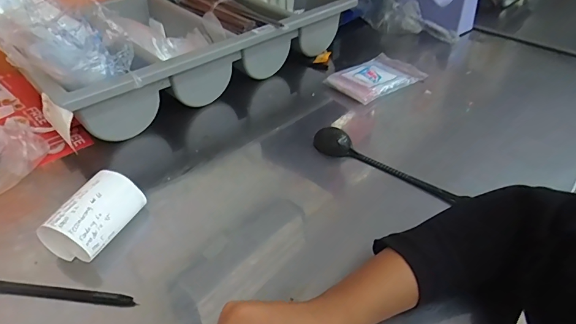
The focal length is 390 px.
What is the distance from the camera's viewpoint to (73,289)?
34.0cm

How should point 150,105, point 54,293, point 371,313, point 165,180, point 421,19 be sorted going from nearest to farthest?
point 371,313 < point 54,293 < point 165,180 < point 150,105 < point 421,19

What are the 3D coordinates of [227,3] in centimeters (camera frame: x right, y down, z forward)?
(-9.7, -25.5, 62.0)

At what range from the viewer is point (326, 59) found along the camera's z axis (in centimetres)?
66.6

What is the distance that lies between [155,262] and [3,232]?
0.537ft

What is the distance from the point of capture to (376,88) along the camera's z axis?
572mm

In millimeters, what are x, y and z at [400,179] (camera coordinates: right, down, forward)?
(130, 20, 445)

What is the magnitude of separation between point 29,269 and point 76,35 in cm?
25.7

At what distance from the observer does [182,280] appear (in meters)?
0.36

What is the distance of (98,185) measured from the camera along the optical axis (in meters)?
0.37

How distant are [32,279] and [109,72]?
217mm

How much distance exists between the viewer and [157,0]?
66.0 cm

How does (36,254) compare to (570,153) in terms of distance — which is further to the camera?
(570,153)

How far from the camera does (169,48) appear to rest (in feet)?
1.76

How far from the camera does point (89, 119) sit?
1.493ft

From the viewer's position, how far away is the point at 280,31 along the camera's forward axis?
1.843ft

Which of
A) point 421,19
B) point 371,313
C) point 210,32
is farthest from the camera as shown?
point 421,19

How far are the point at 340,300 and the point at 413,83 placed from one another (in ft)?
1.38

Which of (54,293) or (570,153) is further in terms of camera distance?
(570,153)

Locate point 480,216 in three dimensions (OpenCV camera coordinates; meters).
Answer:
(0.166, 0.047, 0.332)

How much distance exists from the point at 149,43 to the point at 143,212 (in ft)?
0.82

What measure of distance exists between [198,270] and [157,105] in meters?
0.24

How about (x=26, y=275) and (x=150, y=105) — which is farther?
(x=150, y=105)
